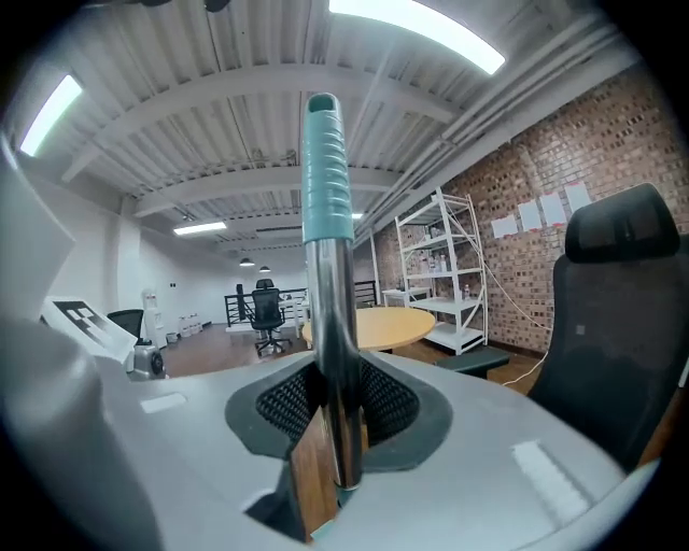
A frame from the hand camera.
farther from viewpoint the pole located at (325, 184) vs the point at (434, 138)	point at (434, 138)
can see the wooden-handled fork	No
distance from camera to the point at (430, 321) (feet)	3
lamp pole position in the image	No lamp pole visible
